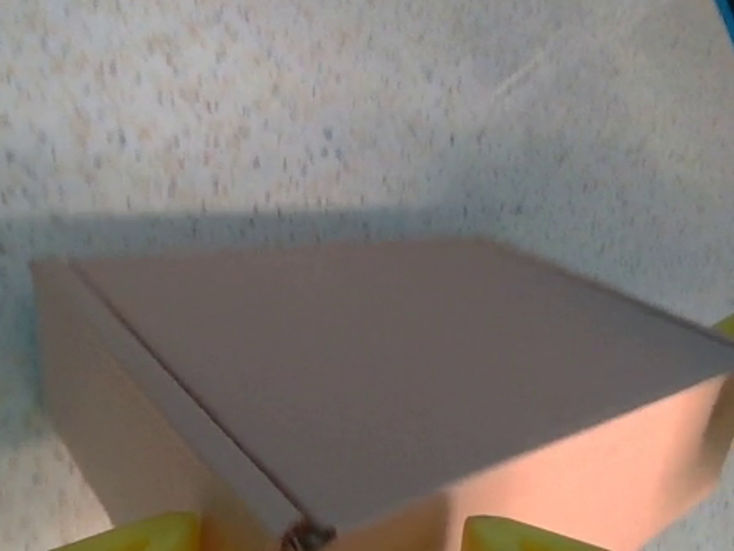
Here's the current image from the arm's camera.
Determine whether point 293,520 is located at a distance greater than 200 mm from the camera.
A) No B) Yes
A) No
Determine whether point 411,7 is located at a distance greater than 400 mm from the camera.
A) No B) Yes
A) No
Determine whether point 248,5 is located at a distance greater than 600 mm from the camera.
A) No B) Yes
A) No
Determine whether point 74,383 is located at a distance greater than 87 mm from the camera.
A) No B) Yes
B) Yes
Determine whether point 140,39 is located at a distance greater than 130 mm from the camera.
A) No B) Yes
B) Yes
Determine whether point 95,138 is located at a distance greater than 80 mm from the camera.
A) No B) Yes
B) Yes
